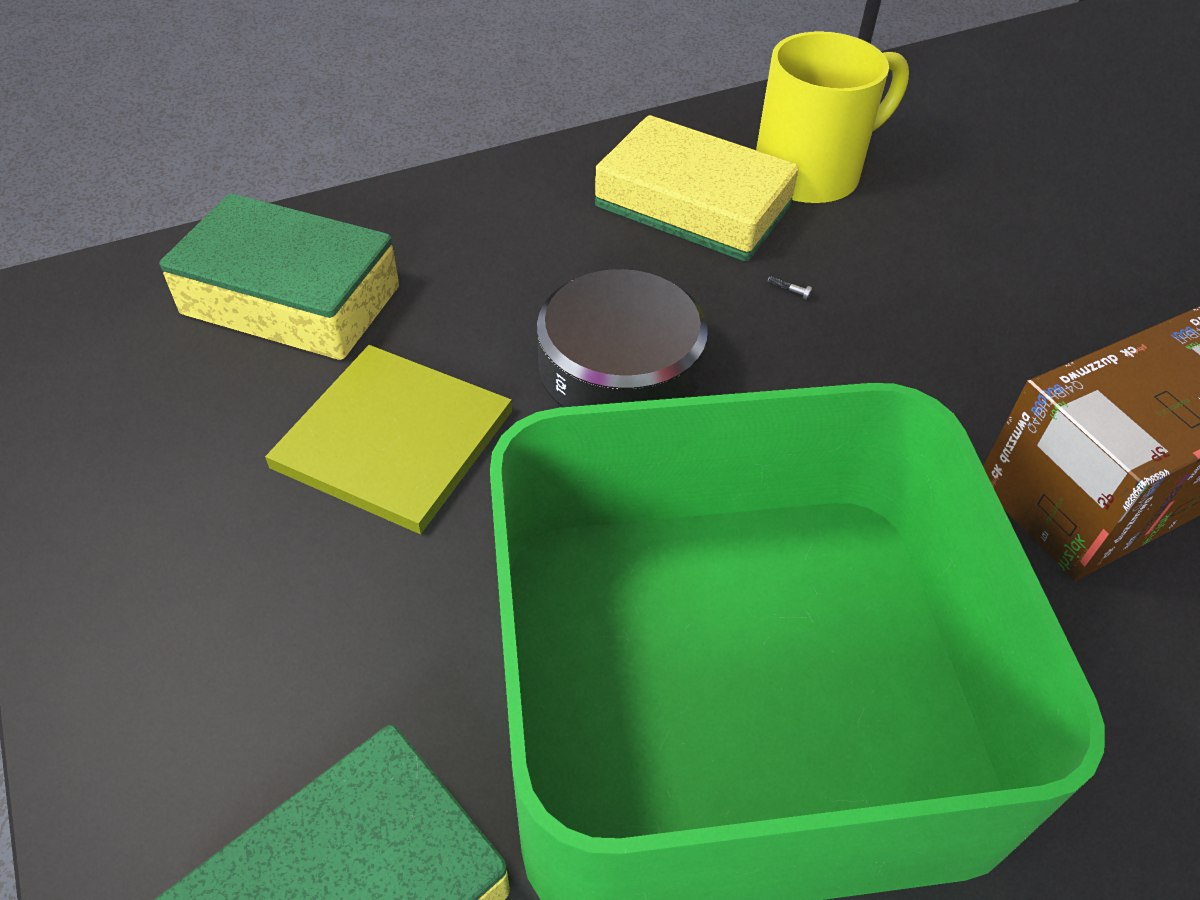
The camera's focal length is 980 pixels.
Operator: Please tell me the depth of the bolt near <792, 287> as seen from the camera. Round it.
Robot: 55cm
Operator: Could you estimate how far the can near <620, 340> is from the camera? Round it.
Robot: 48cm
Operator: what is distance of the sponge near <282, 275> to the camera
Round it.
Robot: 50cm
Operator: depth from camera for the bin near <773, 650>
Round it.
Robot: 41cm
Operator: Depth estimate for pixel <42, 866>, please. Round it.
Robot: 35cm
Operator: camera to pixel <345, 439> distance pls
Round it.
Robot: 47cm
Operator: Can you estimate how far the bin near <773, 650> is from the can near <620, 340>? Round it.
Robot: 17cm
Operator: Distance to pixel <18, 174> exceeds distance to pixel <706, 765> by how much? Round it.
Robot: 134cm
